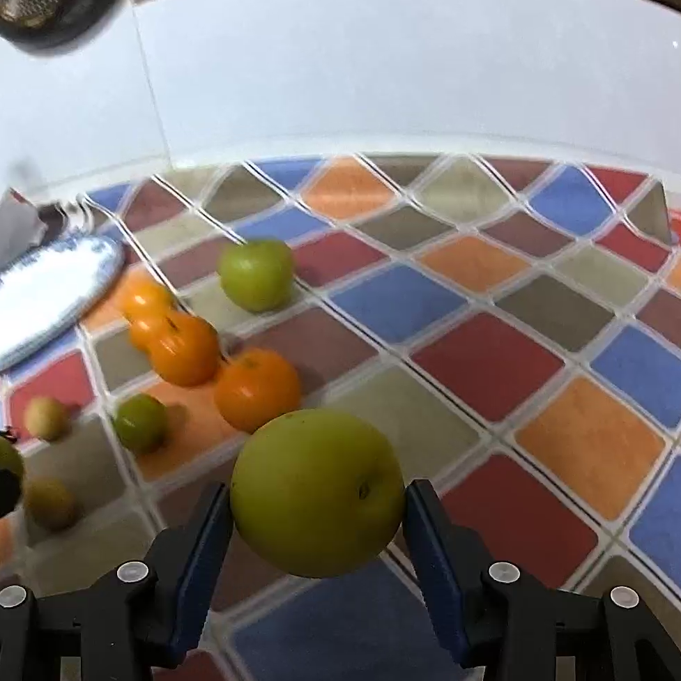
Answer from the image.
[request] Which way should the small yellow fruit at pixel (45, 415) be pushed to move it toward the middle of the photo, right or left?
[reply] right
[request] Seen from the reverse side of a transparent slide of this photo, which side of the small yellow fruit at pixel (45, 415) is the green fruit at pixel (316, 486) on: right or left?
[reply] left
